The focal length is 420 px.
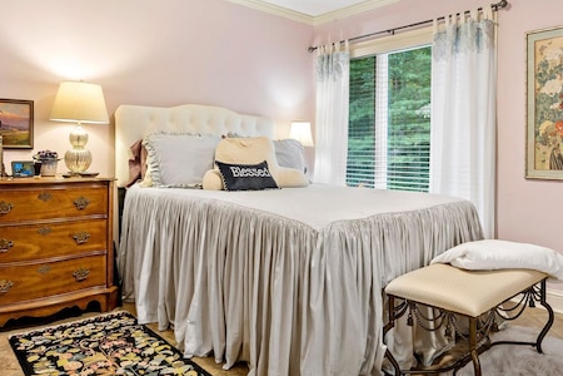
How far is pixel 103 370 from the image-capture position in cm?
201

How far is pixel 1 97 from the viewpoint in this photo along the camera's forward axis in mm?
2779

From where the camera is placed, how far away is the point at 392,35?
376 cm

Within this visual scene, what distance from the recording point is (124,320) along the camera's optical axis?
105 inches

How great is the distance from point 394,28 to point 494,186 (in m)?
1.65

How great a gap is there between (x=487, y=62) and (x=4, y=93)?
339cm

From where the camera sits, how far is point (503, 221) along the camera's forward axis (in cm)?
315

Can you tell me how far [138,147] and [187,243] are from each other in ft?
3.80

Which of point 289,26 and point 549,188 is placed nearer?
point 549,188

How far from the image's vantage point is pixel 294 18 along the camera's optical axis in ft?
14.0

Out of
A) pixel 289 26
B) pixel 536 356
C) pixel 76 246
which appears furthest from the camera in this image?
pixel 289 26

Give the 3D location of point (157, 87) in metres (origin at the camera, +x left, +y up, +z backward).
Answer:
(1.01, 0.82, -3.44)

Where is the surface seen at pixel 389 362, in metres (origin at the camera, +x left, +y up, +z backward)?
(-0.50, -0.80, -1.99)

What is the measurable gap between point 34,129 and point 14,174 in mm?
396

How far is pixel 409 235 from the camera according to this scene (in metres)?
2.01

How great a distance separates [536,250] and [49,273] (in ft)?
8.67

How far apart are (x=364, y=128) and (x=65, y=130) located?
264cm

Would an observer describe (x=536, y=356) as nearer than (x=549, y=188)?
Yes

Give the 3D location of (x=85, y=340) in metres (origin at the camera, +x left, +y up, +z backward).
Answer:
(1.04, -0.81, -2.34)

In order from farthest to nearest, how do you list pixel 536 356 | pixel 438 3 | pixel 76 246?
pixel 438 3
pixel 76 246
pixel 536 356

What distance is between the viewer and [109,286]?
2.82m

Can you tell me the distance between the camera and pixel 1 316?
240 centimetres
